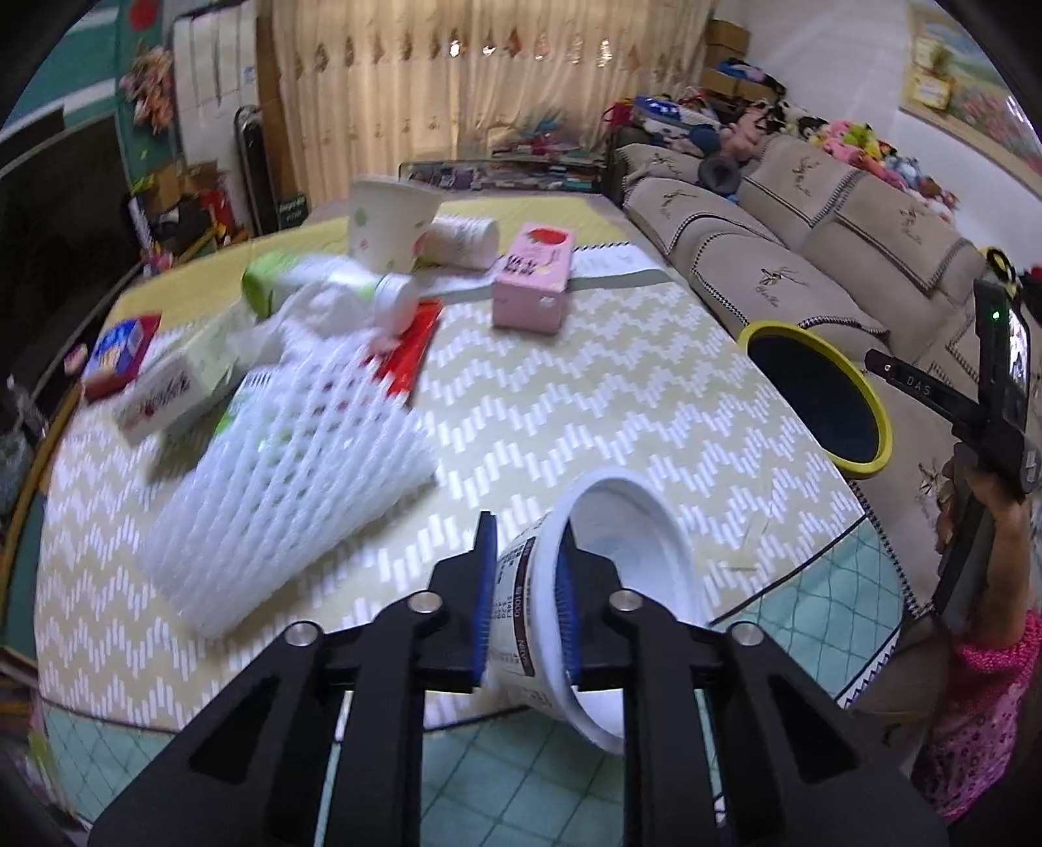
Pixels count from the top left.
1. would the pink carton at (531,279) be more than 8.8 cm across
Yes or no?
no
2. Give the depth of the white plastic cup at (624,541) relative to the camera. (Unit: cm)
15.2
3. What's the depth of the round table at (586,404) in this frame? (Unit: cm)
24.9
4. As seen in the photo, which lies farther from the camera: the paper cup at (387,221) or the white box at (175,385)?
paper cup
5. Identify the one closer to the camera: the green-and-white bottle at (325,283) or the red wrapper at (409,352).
green-and-white bottle
